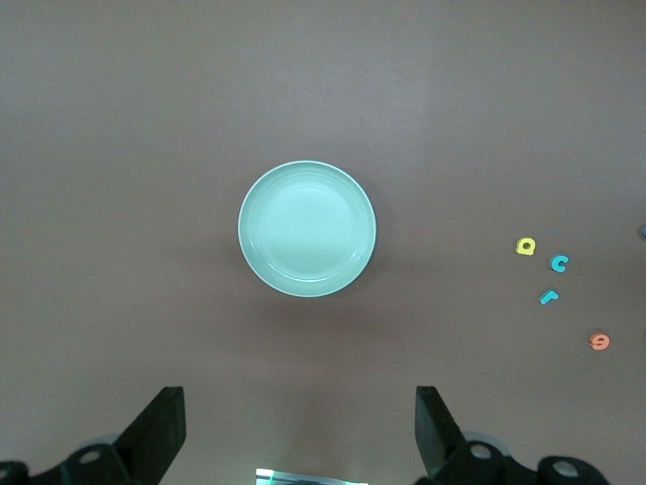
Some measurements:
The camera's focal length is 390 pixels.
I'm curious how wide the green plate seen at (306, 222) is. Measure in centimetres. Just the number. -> 19.8
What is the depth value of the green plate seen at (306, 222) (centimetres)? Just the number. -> 58.1
